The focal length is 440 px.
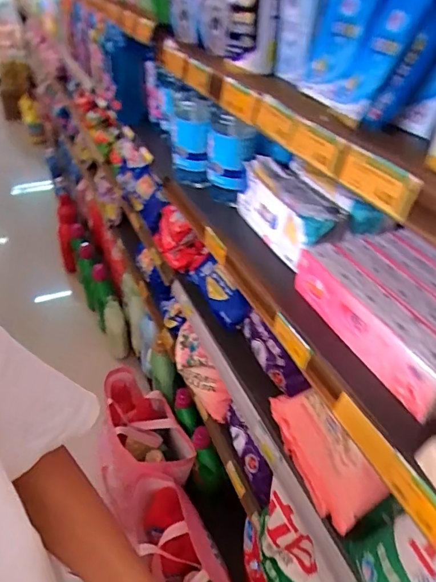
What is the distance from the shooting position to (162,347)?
1414 millimetres

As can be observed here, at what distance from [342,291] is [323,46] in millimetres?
282

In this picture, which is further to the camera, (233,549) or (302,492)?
(233,549)

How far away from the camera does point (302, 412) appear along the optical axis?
2.532 ft

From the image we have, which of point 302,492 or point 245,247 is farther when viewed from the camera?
point 245,247

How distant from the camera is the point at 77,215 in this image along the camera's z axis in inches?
89.10

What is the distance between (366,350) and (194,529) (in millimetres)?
819

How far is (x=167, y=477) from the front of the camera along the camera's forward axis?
1206 mm

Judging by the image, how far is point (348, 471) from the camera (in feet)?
2.11

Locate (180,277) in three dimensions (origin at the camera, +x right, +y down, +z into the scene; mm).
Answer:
(-98, -35, 1135)

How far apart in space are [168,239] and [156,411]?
0.60 meters

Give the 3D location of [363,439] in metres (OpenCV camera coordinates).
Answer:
(0.168, 0.172, 0.511)

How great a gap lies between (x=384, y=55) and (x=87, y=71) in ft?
4.30

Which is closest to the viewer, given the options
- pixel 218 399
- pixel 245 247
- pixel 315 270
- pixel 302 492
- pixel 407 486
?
pixel 407 486

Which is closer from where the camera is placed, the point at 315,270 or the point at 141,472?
the point at 315,270

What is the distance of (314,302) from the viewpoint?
62.6 centimetres

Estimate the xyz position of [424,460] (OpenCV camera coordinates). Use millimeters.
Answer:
(212, 174, 453)

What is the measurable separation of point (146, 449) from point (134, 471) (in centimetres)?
8.3

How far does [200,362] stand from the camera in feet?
3.56

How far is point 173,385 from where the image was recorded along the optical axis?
140.5 cm

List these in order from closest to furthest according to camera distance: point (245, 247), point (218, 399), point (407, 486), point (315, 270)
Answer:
point (407, 486) → point (315, 270) → point (245, 247) → point (218, 399)

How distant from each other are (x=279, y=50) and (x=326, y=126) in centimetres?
19.4

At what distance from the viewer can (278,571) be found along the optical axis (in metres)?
0.80
